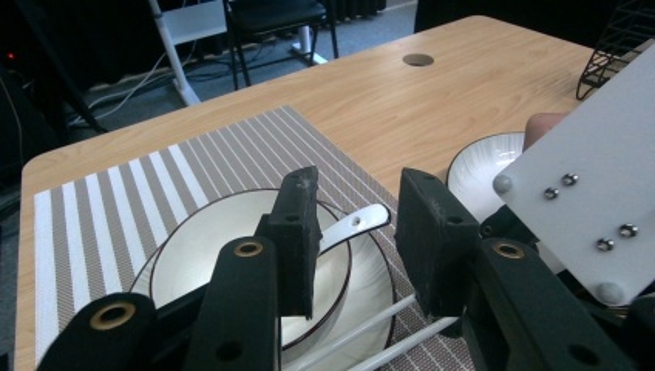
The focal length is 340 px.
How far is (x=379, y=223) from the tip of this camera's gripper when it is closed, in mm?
84

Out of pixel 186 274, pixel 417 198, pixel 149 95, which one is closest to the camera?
pixel 417 198

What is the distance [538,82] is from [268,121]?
38.2cm

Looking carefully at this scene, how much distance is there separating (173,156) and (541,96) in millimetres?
474

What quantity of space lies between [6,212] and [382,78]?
141.1cm

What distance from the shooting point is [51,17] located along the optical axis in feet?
5.067

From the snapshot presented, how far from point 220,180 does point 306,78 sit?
0.239 meters

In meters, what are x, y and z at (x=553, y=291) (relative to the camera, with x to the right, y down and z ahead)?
(0.039, 0.018, 0.058)

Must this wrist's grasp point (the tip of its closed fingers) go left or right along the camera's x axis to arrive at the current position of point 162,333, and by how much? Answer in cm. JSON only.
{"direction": "left", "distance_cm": 4.0}

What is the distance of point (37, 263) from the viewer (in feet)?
0.941

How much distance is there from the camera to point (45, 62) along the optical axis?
1137 mm

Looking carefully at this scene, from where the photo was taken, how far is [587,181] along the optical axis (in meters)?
0.106

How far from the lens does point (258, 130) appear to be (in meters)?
0.416

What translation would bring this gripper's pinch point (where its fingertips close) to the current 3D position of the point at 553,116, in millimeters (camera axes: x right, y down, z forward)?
(110, -44, 63)

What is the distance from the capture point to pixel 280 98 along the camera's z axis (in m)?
0.470

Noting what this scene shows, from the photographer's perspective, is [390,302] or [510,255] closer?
[510,255]

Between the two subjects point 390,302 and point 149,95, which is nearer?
point 390,302

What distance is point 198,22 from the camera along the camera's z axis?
1.600m

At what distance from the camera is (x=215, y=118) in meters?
0.440

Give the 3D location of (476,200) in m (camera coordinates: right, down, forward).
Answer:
(0.132, 0.012, 0.297)

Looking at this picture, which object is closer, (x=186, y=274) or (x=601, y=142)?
(x=601, y=142)

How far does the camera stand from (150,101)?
174.3 centimetres

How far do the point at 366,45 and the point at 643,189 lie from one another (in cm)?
216.9

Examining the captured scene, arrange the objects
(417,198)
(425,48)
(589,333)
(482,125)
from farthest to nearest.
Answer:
(425,48) → (482,125) → (417,198) → (589,333)

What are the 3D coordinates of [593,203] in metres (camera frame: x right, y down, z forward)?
(0.084, 0.005, 0.104)

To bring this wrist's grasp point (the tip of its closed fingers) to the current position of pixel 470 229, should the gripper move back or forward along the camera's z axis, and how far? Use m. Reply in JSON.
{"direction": "back", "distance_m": 0.040}

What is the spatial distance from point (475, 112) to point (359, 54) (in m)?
0.230
